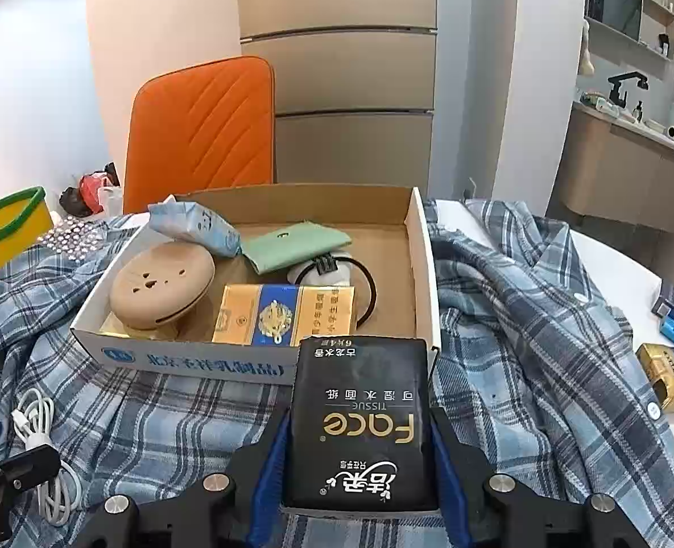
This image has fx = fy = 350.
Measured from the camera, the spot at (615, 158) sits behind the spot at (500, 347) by 705 mm.
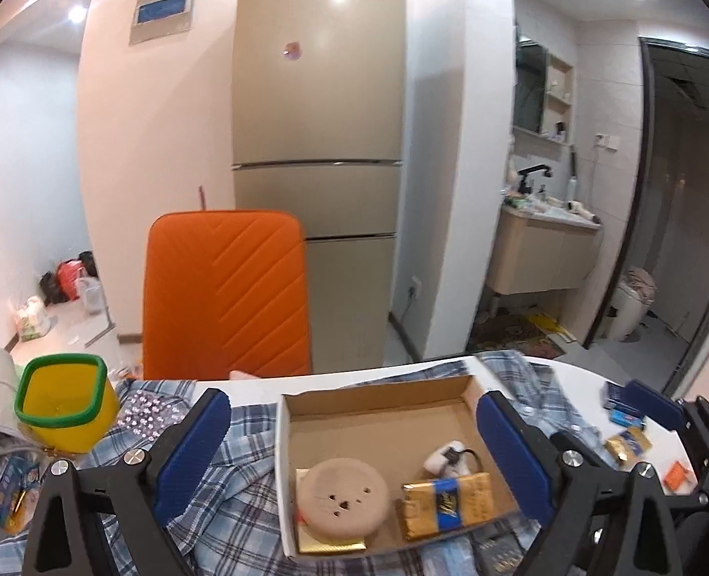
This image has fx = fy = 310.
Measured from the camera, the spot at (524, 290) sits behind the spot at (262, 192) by 537 mm.
